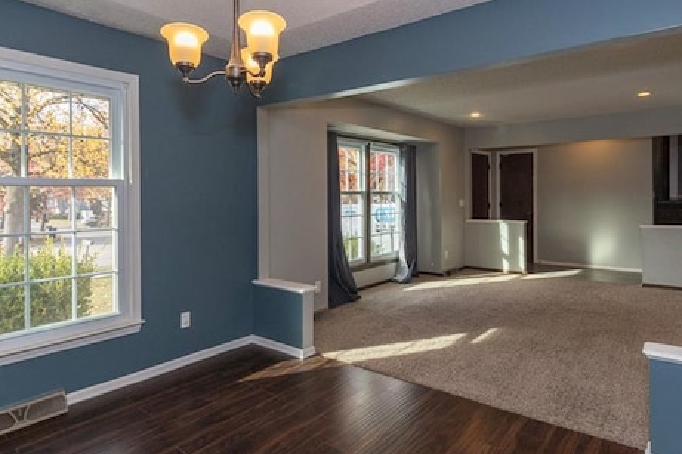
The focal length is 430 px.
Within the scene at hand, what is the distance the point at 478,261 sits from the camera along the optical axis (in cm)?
764

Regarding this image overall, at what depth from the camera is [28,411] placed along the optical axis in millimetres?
2703

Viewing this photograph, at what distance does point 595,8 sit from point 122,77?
3030 millimetres

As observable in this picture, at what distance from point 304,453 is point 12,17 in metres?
3.04

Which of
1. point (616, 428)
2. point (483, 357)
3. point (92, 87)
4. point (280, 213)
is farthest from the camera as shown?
point (280, 213)

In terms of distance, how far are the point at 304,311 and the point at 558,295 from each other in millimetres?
3757

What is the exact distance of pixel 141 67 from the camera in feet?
10.4

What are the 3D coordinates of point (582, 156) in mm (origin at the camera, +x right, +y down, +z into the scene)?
(4518, -1333, 7713)

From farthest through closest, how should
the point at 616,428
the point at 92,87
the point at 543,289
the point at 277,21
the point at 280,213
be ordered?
the point at 543,289 → the point at 280,213 → the point at 92,87 → the point at 616,428 → the point at 277,21

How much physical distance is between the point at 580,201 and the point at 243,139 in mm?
6652

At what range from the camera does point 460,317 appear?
15.3ft

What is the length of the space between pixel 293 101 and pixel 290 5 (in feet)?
3.22

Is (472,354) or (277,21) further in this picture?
(472,354)

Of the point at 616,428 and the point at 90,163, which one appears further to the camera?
the point at 90,163

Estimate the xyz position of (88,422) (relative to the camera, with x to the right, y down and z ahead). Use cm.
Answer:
(-152, 117, 270)

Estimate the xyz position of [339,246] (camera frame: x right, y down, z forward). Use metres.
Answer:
(-0.01, 0.24, 5.43)

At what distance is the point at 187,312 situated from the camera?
11.6 ft

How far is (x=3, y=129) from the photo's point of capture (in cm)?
264

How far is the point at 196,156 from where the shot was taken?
3.53 metres

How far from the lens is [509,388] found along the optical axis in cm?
299

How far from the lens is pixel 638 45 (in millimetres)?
3292

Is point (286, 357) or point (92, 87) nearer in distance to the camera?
point (92, 87)

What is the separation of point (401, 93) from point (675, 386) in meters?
3.87
